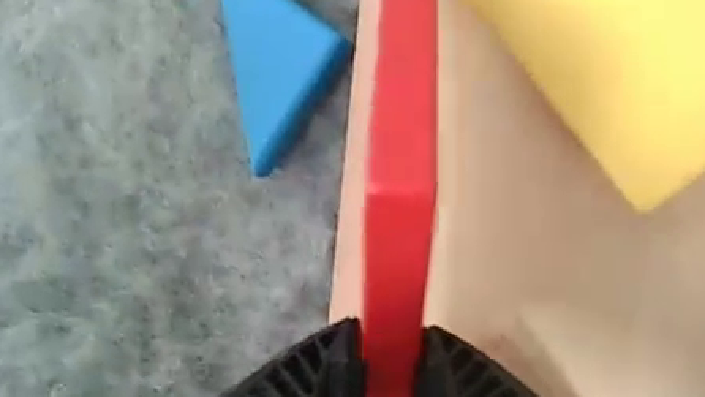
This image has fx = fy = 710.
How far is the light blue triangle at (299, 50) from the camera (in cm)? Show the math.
Real span ≈ 2.6 cm
Endpoints: (230, 64), (347, 41)
Apparent span = √((347 − 230)² + (64 − 41)²) = 119 px
Depth = focal length × real span ÷ apparent span = 710 × 2.6 ÷ 119 = 15.5 cm
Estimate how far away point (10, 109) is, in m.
0.180
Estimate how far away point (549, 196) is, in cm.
14.2
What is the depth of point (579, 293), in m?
0.142
